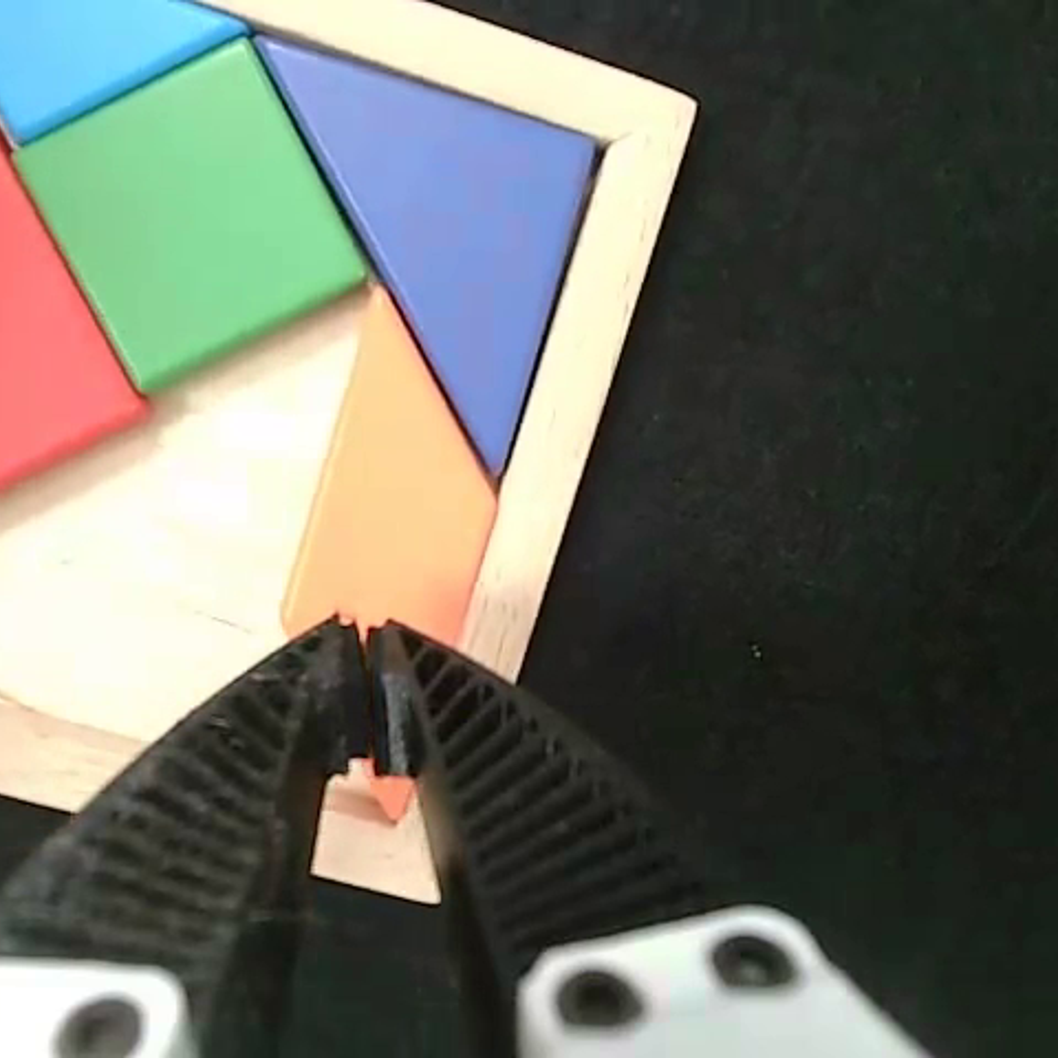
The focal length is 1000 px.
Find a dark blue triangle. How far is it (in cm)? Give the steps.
Position in the image: (448, 210)
Opposite edges: (372, 259), (593, 139)
Size in the image = sqrt((593 - 372)^2 + (259 - 139)^2) = 251 px
Physical size: about 3.6 cm
Distance from the camera = focal length * physical size / size in the image = 1000 * 3.6 / 251 = 14.3 cm
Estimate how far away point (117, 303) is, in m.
0.139
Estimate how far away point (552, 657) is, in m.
0.153
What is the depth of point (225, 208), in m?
0.139
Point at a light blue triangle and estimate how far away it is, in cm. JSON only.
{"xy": [87, 54], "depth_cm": 13.7}
